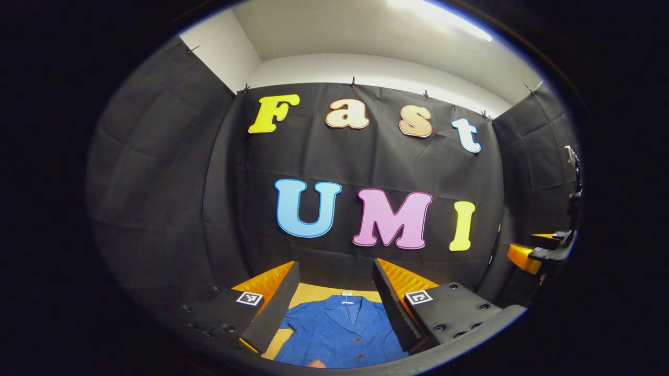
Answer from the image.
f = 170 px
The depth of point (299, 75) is 35.0 inches.
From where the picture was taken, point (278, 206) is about 32.7 inches away.
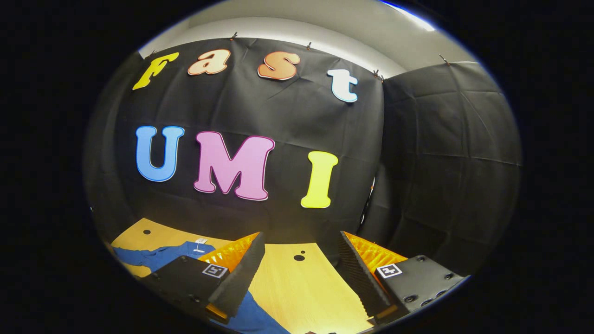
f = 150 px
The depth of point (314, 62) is 27.5 inches.
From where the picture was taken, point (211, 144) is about 22.5 inches away.
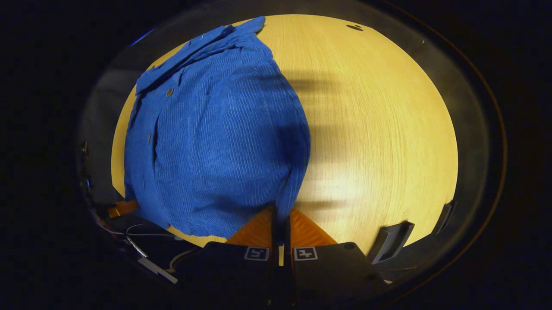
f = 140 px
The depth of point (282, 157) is 5.6 inches.
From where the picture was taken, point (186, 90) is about 6.4 inches away.
